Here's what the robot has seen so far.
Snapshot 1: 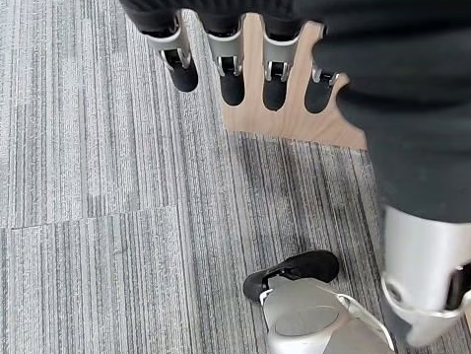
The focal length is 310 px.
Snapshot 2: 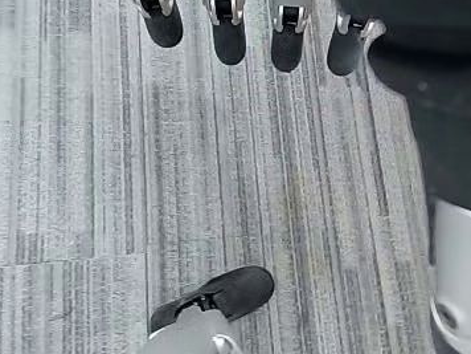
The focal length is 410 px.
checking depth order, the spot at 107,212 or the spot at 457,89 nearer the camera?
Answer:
spot at 457,89
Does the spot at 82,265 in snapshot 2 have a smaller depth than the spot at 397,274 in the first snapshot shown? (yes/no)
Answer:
No
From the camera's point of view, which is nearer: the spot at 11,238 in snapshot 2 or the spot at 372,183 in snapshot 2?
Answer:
spot at 11,238 in snapshot 2
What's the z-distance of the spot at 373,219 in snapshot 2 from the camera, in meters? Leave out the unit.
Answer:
0.707
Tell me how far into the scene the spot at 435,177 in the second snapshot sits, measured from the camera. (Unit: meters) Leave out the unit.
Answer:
0.074
